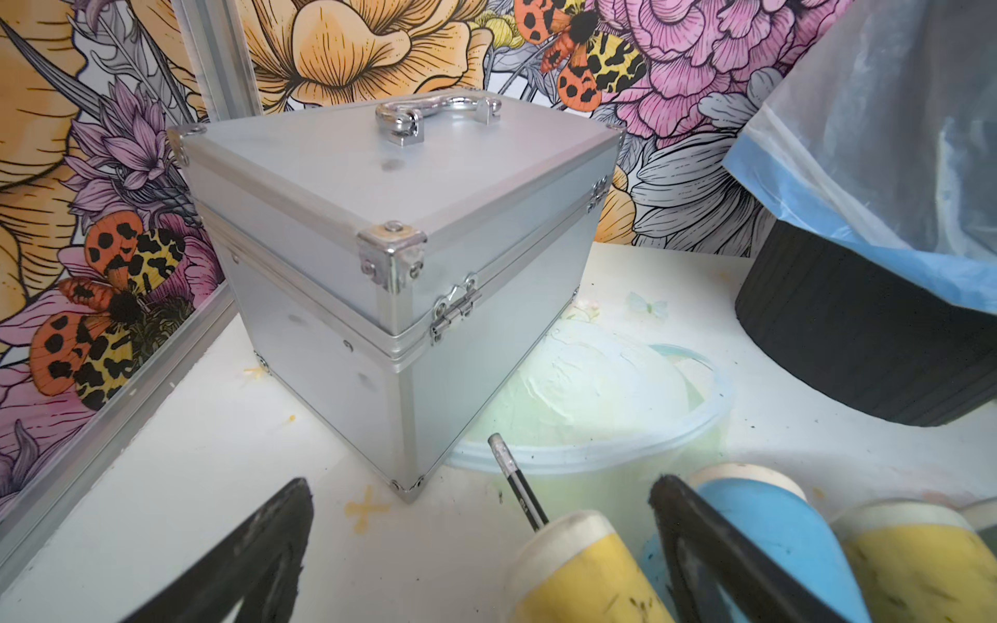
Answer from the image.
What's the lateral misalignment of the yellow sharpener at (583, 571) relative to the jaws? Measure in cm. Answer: The sideways correction needed to align the end effector with the yellow sharpener at (583, 571) is 3.1 cm to the right.
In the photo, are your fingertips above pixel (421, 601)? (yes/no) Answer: Yes.
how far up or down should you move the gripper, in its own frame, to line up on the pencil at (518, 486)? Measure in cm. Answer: In the gripper's frame, the vertical correction needed to align with the pencil at (518, 486) is 4.7 cm down.
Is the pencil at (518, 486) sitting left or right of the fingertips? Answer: With the gripper as reference, the pencil at (518, 486) sits to the right.
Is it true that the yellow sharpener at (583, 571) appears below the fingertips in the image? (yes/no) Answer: Yes.
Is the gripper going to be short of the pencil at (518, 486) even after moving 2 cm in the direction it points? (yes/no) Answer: yes
